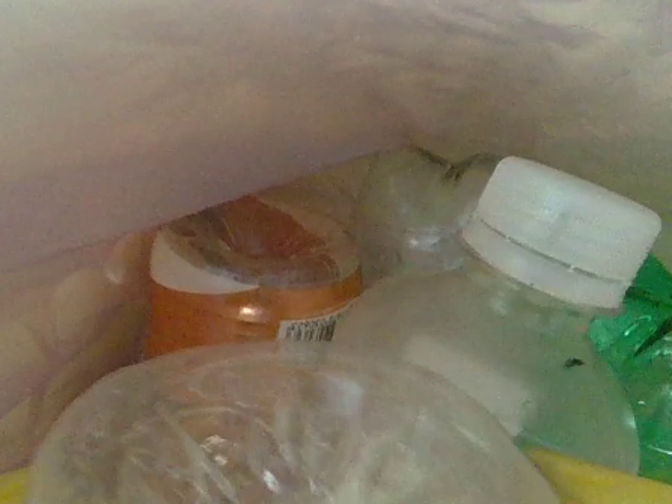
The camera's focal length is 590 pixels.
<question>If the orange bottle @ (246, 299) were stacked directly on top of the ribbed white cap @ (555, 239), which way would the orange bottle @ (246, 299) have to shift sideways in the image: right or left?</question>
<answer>Right.</answer>
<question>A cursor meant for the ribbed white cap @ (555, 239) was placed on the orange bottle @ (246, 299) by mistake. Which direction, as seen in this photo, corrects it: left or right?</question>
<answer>Right.</answer>
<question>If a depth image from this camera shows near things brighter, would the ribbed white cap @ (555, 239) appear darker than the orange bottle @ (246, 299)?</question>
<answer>No.</answer>
